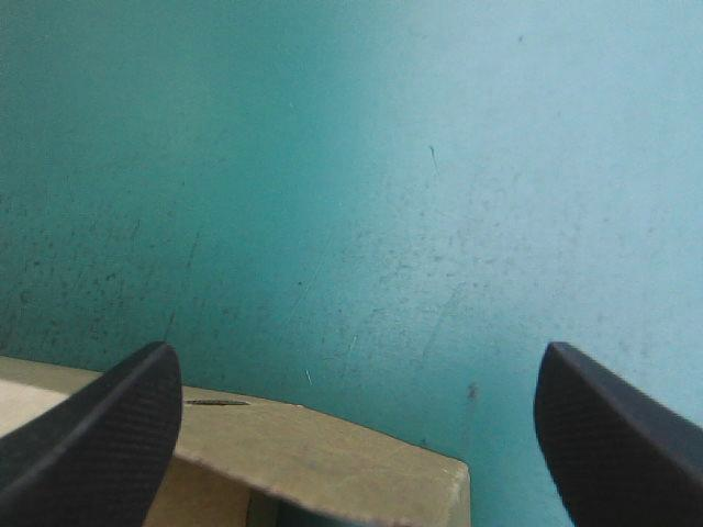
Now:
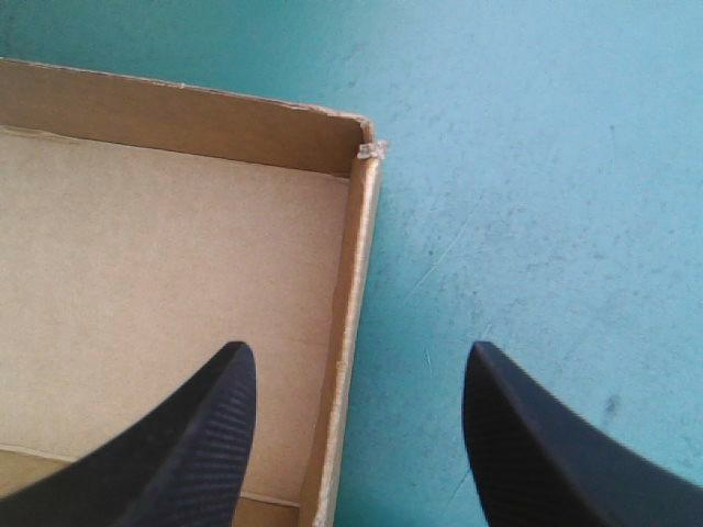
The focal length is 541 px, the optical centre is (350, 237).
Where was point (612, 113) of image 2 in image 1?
[430, 136]
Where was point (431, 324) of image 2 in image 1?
[307, 345]
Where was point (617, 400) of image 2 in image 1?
[477, 386]
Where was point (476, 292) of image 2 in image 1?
[340, 310]
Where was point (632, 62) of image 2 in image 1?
[439, 90]
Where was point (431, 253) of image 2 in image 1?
[300, 283]
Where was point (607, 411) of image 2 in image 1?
[470, 398]
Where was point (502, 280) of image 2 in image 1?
[360, 295]
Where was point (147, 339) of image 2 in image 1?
hidden
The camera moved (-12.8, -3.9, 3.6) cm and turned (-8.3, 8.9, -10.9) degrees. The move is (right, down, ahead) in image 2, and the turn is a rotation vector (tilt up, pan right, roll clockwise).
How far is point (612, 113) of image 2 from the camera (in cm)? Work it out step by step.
Match in image 1: (430, 136)
Lens distortion: small
With the camera's turn undone = (430, 136) rotated by (8.3, -8.9, 10.9) degrees = (373, 64)
Shift in x = 373 - 612 = -239 px
Pixels from centre = 373 - 350 = 23 px
Depth = (focal length · move right - pixels from centre · move ahead) / shift = (541 · (-12.8) - 23 · 3.6) / (-239) = (-6924.8 - 82.8) / (-239) = -7007.6 / (-239) = 29.3 cm
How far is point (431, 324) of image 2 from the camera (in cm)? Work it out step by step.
Match in image 1: (307, 345)
Lens distortion: small
With the camera's turn undone = (307, 345) rotated by (8.3, -8.9, 10.9) degrees = (210, 249)
Shift in x = 210 - 431 = -221 px
Pixels from centre = 210 - 350 = -140 px
Depth = (focal length · move right - pixels from centre · move ahead) / shift = (541 · (-12.8) - (-140) · 3.6) / (-221) = (-6924.8 - (-504)) / (-221) = -6420.8 / (-221) = 29.1 cm
